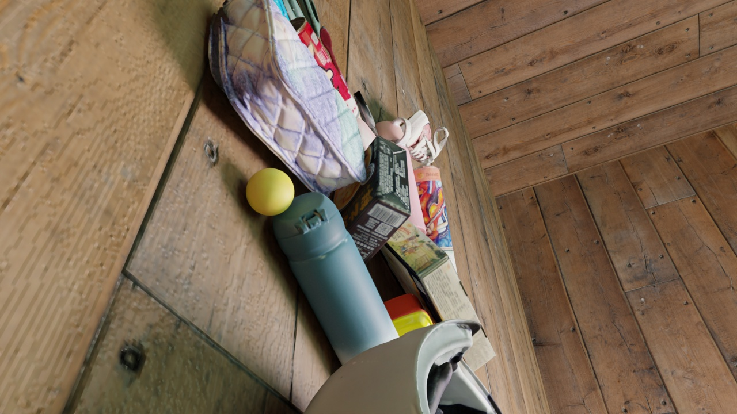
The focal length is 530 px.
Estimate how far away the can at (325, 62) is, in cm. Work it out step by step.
Edges: (291, 19), (360, 116)
Actual size parallel to the image plane: about 14.1 cm
Size in the image = sqrt((360 - 291)^2 + (116 - 19)^2) = 119 px
Depth = focal length * actual size / size in the image = 530 * 14.1 / 119 = 62.8 cm
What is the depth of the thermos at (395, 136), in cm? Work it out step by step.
Edges: (389, 121), (420, 230)
Actual size parallel to the image plane: about 17.4 cm
Size in the image = sqrt((420 - 389)^2 + (230 - 121)^2) = 113 px
Depth = focal length * actual size / size in the image = 530 * 17.4 / 113 = 81.6 cm
